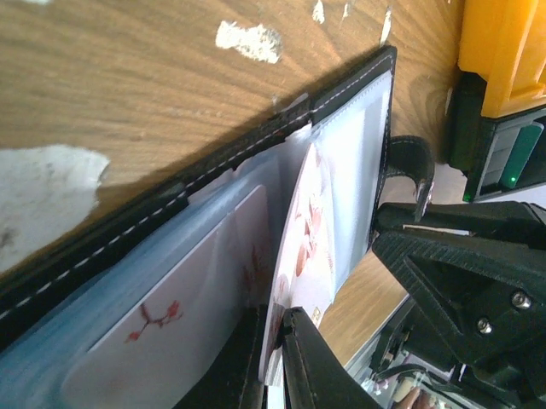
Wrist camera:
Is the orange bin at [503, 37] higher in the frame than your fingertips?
yes
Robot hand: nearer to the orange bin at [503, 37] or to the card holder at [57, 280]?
the card holder
